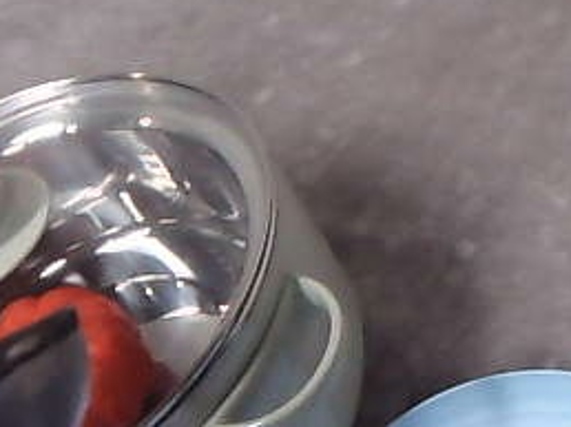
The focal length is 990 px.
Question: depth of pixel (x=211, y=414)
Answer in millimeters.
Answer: 384 millimeters

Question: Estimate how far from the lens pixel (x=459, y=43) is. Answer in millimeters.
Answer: 646 millimeters

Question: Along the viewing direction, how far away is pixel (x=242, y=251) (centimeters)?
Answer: 51.7 centimeters

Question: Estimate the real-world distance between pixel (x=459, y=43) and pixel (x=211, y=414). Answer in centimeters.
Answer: 35.1 centimeters

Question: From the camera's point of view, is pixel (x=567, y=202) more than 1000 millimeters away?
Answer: no

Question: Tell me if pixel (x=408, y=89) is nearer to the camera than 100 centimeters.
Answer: yes

